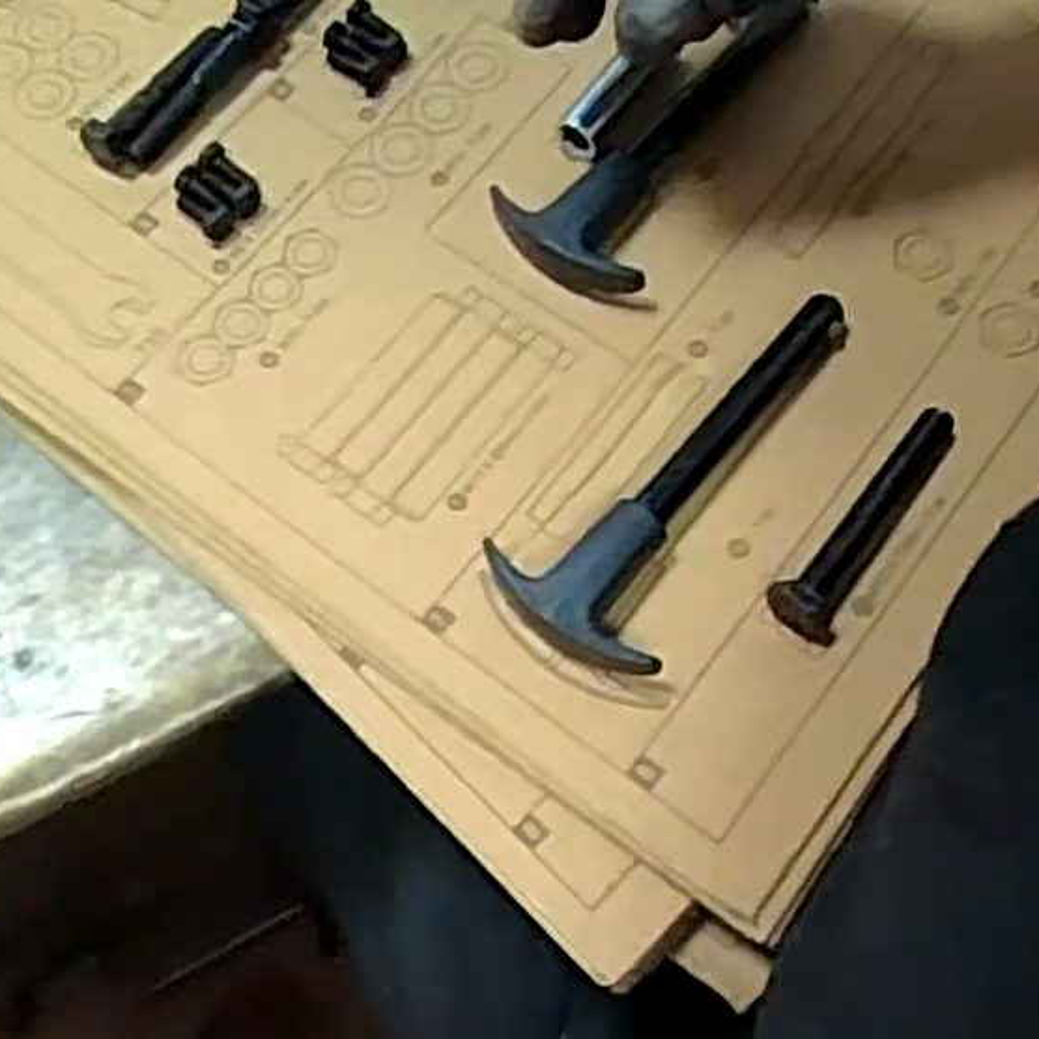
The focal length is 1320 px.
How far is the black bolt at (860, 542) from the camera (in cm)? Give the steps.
Edges: (931, 407), (793, 634)
True size parallel to the image plane ≈ 7.1 cm
Apparent size = sqrt((931 - 793)^2 + (634 - 407)^2) = 266 px
Distance from the camera = focal length * true size / apparent size = 1320 * 7.1 / 266 = 35.2 cm
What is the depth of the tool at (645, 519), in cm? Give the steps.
Edges: (493, 582), (844, 318)
True size parallel to the image plane ≈ 12.0 cm
Apparent size = sqrt((844 - 493)^2 + (582 - 318)^2) = 439 px
Distance from the camera = focal length * true size / apparent size = 1320 * 12.0 / 439 = 36.1 cm
